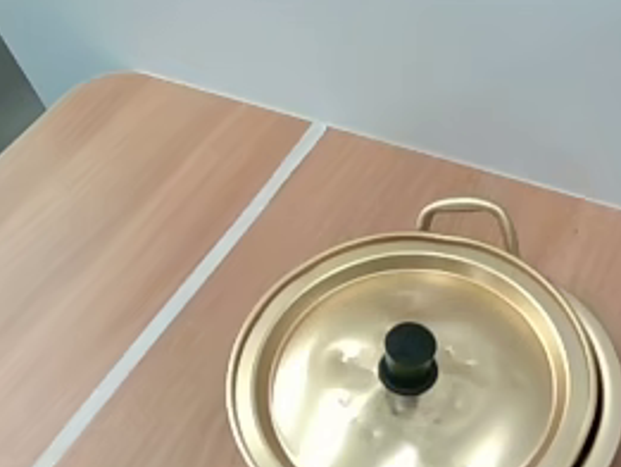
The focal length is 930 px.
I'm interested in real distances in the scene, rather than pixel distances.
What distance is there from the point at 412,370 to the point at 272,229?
9.34 inches

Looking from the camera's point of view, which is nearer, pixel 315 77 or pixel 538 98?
pixel 538 98

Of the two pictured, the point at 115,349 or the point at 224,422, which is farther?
the point at 115,349

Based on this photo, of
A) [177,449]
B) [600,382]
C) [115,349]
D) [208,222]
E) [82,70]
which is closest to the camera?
[600,382]

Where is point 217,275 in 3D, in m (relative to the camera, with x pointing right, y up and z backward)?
(-0.057, -0.027, -0.600)

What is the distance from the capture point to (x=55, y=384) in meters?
0.570

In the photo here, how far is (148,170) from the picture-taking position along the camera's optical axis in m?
0.685

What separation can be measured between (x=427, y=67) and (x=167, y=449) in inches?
10.73

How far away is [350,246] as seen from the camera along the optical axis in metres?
0.478

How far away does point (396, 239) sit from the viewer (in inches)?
18.87

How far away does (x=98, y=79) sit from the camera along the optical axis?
77.2 cm

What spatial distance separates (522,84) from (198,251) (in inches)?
9.18

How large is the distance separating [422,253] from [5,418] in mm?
269

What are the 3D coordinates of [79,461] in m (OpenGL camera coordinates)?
(-0.128, -0.128, -0.527)

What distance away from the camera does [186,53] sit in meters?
0.710

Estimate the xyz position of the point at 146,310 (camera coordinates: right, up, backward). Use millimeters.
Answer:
(-101, -49, -593)

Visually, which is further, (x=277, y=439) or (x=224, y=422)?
(x=224, y=422)

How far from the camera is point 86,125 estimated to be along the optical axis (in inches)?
28.98

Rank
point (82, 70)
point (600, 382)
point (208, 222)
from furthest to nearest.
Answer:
point (82, 70)
point (208, 222)
point (600, 382)

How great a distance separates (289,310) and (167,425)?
0.123m

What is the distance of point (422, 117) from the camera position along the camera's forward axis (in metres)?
0.610

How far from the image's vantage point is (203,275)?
603mm

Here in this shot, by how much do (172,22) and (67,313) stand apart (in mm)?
224
